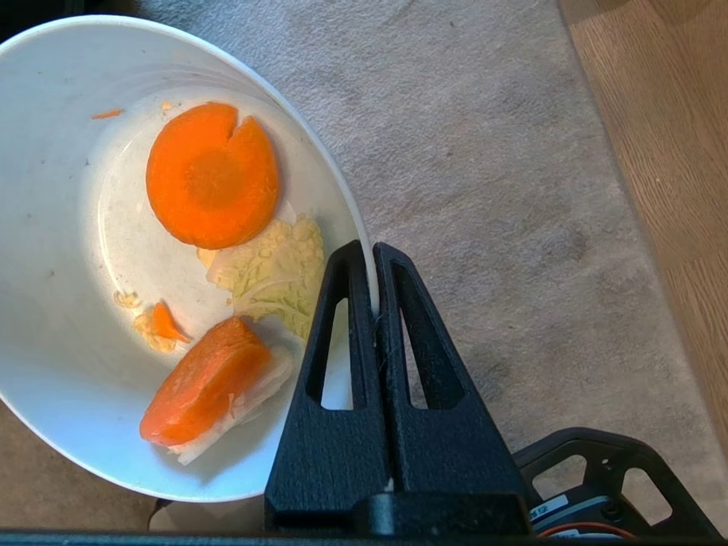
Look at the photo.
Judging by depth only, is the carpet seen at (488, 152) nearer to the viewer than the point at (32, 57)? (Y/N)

N

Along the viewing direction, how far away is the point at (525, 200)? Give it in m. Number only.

0.765

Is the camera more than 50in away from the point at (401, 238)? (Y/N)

N

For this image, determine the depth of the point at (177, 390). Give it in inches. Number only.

5.4

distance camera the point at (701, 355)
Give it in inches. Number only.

30.7

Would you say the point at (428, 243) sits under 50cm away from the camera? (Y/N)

N

